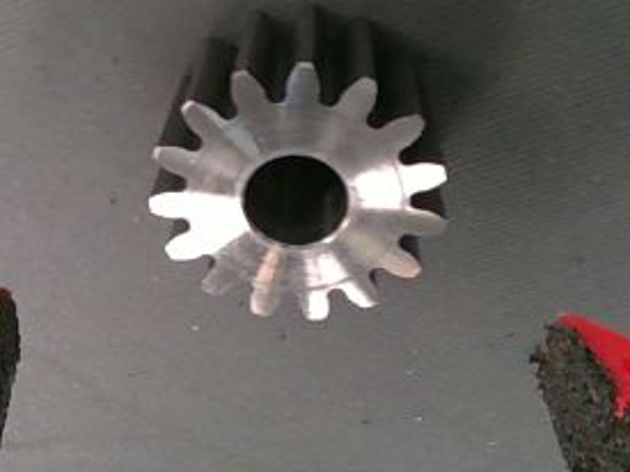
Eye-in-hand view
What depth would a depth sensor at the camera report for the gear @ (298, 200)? 13.1 cm.
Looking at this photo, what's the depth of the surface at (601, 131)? 14.5 cm.
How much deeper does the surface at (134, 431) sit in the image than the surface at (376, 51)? 4.5 cm.
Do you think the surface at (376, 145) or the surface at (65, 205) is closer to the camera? The surface at (376, 145).
